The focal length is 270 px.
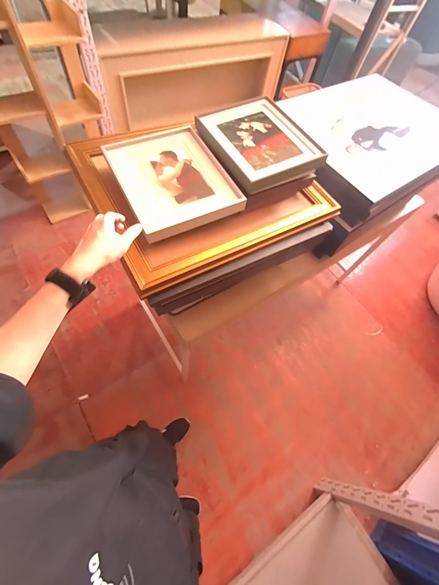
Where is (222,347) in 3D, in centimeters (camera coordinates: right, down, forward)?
(1.7, 32.9, 160.1)

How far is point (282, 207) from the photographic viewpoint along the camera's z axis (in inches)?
28.84

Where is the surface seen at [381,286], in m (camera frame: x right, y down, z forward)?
(1.211, -0.045, 1.991)

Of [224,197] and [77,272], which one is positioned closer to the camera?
[77,272]

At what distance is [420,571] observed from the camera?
3.128ft

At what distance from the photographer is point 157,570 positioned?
30.5 cm

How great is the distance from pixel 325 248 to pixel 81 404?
4.557 ft

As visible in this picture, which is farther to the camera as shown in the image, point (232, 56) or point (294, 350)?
point (232, 56)

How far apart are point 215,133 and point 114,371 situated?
1.31m

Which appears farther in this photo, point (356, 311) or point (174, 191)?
point (356, 311)

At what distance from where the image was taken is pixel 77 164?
0.66 m

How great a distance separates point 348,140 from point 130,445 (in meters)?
1.06

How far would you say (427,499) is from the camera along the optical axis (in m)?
1.10

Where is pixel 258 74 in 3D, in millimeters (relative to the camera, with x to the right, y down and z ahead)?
(321, -1801, 2200)

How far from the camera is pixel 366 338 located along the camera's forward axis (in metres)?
1.69

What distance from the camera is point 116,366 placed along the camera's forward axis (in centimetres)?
151.4

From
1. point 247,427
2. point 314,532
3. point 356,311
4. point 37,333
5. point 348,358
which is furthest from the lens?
point 356,311

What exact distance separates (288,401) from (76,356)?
1.22 m

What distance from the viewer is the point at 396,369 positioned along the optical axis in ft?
5.08

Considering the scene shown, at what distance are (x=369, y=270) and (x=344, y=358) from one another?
86.4cm

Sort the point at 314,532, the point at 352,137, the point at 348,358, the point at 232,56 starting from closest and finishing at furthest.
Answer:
1. the point at 352,137
2. the point at 314,532
3. the point at 348,358
4. the point at 232,56

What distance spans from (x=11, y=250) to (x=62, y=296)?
79.24 inches

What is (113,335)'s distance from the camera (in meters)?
1.56
